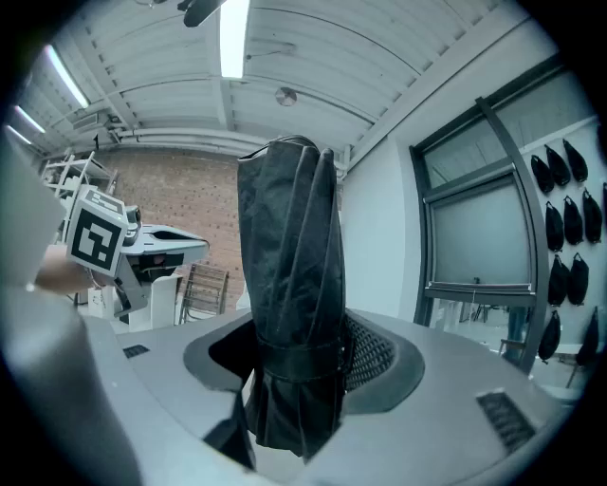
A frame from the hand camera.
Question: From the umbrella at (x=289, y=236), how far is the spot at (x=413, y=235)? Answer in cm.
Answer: 134.4

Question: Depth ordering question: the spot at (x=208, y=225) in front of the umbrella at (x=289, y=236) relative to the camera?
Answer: no

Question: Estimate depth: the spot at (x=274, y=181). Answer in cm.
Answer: 7.9

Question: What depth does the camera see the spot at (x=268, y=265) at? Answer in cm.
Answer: 7.9

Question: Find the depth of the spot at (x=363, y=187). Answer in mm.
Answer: 1645

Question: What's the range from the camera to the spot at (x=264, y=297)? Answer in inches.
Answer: 3.1

